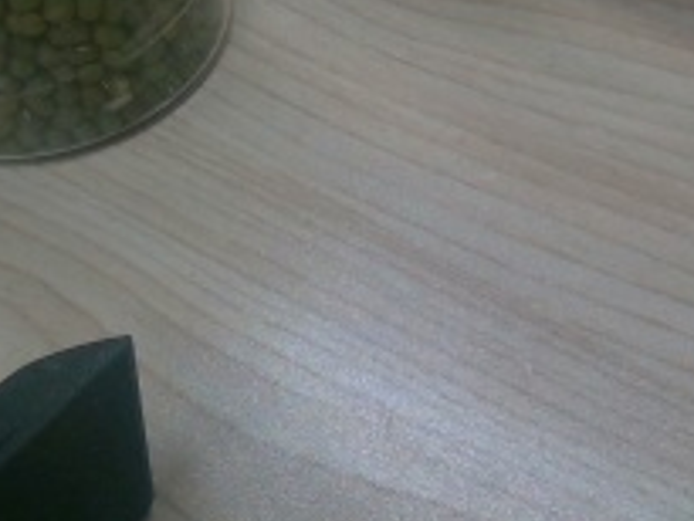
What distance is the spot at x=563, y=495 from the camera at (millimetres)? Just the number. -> 84
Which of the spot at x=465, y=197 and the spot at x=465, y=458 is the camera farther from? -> spot at x=465, y=197
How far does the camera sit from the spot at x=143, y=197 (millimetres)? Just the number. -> 115
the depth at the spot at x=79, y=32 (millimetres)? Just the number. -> 105
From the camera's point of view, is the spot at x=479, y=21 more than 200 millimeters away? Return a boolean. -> false
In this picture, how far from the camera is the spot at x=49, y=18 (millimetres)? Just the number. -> 102
